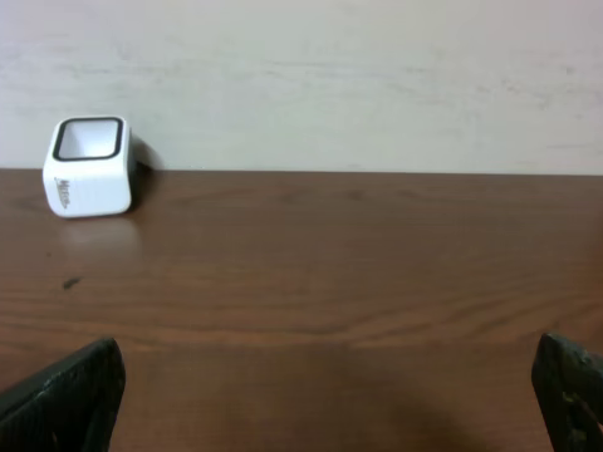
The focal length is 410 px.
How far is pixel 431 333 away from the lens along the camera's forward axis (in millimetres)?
330

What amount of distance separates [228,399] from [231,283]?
12.5cm

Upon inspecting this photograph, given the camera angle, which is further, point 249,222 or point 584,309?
point 249,222

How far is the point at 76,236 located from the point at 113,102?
0.211 metres

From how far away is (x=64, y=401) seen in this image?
77 mm

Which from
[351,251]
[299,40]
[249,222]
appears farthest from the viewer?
[299,40]

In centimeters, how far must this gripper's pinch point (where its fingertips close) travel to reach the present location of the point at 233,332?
24.8

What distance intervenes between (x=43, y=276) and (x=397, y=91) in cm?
47.2

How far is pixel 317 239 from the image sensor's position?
1.479 feet

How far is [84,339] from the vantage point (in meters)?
0.324

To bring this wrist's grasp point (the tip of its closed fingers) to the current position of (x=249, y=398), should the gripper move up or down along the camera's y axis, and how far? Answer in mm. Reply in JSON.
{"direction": "down", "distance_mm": 83}

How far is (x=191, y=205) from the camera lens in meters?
0.518

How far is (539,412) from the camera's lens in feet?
0.874

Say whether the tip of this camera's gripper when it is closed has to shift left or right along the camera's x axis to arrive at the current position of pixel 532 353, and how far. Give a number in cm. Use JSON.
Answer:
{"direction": "right", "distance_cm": 17.7}

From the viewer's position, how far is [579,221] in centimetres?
49.4

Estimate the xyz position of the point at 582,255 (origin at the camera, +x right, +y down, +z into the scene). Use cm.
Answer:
(30.9, 3.2, 43.0)

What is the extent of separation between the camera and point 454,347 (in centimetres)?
31.7

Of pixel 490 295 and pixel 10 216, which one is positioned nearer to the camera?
pixel 490 295

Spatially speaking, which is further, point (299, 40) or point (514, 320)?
point (299, 40)

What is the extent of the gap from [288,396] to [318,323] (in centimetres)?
7.4

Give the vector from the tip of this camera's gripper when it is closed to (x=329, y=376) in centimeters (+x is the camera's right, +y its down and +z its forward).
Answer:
(1.6, 7.4, 19.9)

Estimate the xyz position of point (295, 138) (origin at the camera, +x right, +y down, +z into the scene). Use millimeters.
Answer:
(-7, -126, 590)

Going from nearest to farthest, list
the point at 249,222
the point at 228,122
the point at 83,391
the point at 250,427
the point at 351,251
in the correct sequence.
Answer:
the point at 83,391, the point at 250,427, the point at 351,251, the point at 249,222, the point at 228,122

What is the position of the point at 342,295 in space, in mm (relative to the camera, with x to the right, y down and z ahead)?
(38, 63, 370)

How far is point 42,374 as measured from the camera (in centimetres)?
7.6

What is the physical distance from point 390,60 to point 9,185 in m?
0.536

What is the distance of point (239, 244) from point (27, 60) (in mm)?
380
